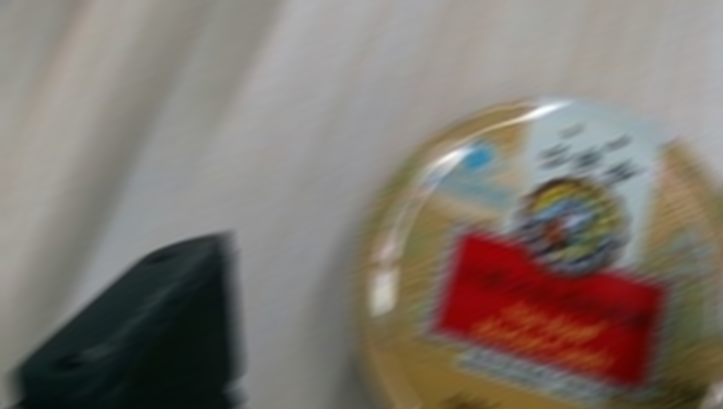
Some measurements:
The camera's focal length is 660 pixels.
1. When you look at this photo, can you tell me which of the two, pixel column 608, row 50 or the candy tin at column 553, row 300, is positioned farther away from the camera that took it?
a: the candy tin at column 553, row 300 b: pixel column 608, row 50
b: pixel column 608, row 50
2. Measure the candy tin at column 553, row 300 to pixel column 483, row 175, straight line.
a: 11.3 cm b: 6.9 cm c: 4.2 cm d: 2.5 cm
d: 2.5 cm
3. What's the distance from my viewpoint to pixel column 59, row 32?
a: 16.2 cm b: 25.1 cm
a: 16.2 cm
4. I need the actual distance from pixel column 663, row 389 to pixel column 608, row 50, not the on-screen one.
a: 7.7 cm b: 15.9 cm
a: 7.7 cm
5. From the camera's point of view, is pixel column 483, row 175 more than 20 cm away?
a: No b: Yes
a: No
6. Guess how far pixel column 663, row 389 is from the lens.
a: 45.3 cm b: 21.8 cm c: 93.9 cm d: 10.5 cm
d: 10.5 cm
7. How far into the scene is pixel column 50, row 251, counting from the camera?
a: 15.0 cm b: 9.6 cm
a: 15.0 cm
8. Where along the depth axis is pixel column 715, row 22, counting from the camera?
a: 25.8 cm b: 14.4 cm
b: 14.4 cm
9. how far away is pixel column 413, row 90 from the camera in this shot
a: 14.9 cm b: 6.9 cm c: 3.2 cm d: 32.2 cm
a: 14.9 cm
